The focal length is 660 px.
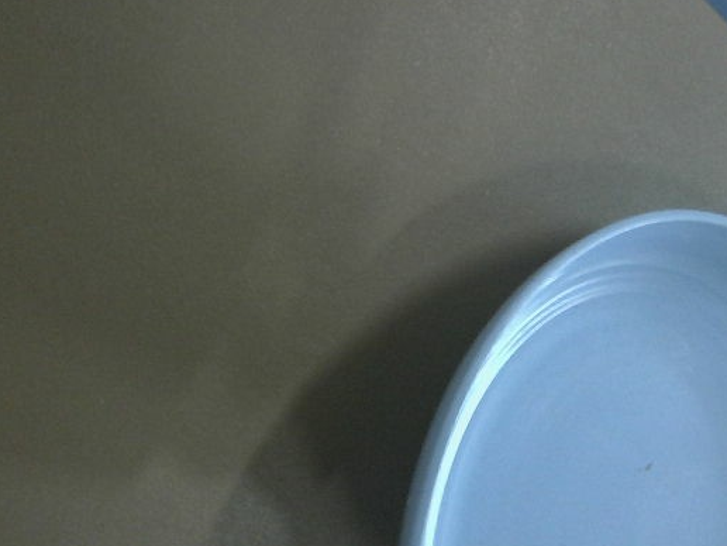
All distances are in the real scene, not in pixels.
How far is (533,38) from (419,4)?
0.119 ft

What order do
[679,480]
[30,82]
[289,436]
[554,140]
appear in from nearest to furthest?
[30,82] → [289,436] → [554,140] → [679,480]

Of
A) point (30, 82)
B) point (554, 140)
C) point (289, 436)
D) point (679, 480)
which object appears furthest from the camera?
point (679, 480)

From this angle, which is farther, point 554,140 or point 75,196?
point 554,140

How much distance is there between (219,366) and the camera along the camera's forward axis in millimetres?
159

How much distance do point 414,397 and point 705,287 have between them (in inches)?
3.97

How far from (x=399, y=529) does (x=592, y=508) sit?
6.2cm

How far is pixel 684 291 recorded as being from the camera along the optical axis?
205mm

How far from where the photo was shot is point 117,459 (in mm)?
153

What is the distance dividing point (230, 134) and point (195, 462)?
7.9 cm

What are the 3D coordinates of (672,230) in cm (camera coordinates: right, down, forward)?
(8.7, -1.2, 18.6)

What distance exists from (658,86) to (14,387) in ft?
0.64

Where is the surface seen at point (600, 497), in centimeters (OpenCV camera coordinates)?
(7.2, 6.8, 20.3)

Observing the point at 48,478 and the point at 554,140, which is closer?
the point at 48,478

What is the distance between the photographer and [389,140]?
169mm

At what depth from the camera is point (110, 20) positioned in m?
0.14

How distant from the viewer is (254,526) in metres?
0.17

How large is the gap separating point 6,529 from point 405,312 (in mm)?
107

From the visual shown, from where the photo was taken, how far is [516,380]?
0.606ft

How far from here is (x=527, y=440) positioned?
0.19 metres

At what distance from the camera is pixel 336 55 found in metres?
0.16

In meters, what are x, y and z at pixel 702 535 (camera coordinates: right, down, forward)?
(0.113, 0.087, 0.222)
